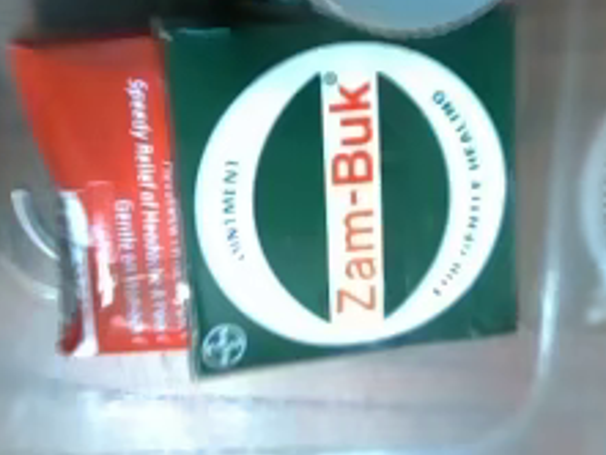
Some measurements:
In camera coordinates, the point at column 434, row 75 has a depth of 0.16 m.
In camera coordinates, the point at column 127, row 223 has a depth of 0.18 m.
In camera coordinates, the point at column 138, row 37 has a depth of 0.17 m.
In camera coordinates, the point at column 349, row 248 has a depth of 0.17 m.
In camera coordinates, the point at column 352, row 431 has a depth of 0.25 m.
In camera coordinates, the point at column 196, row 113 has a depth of 0.17 m.
